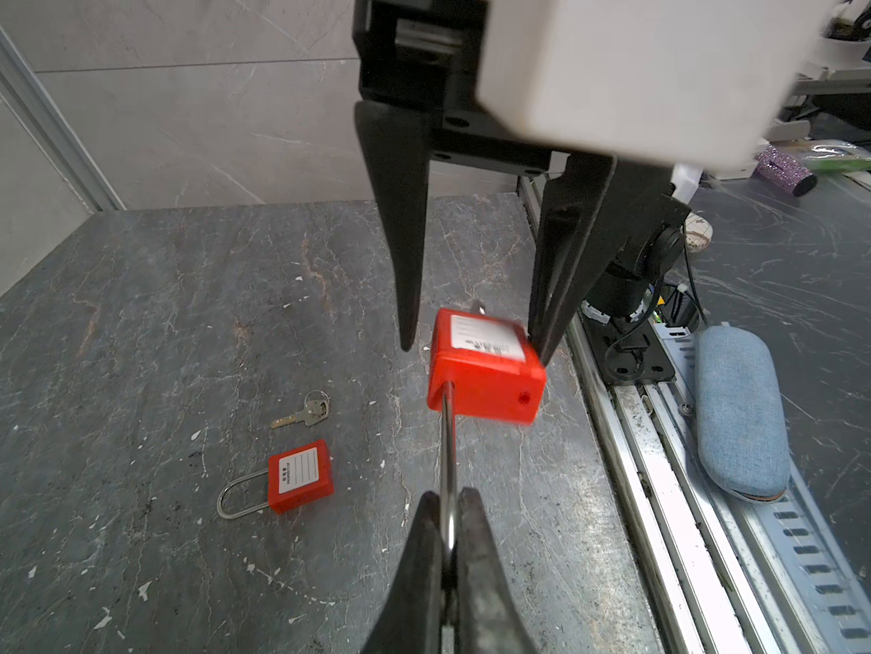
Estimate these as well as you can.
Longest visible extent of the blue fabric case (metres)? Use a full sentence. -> End to end, the blue fabric case spans about 0.155 metres.
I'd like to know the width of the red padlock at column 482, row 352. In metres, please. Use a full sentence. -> The real-world width of the red padlock at column 482, row 352 is close to 0.040 metres.
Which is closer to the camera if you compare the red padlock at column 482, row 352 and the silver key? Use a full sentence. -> Comparing the red padlock at column 482, row 352 with the silver key, the nearer to the camera is the red padlock.
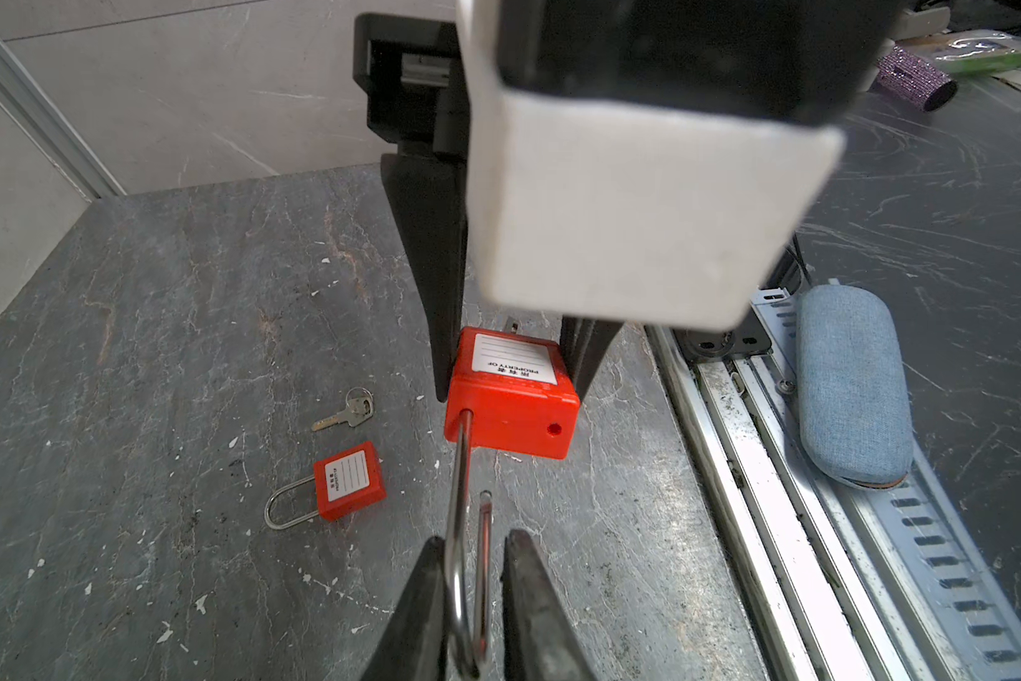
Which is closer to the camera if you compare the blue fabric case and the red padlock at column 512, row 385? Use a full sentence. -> Comparing the blue fabric case with the red padlock at column 512, row 385, the nearer to the camera is the red padlock.
